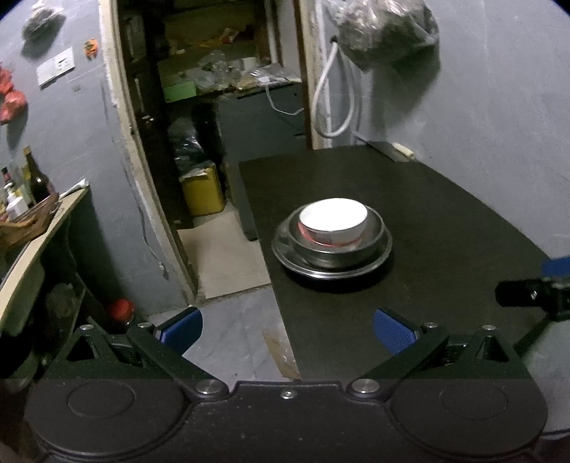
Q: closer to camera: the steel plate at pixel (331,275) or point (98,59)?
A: steel plate at pixel (331,275)
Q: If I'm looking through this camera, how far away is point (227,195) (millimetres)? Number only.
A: 2063
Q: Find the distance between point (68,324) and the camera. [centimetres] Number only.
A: 72.0
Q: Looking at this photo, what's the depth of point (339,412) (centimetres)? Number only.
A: 4.8
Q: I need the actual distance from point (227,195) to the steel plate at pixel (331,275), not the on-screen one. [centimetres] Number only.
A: 188.4
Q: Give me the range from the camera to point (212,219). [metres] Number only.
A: 1.908
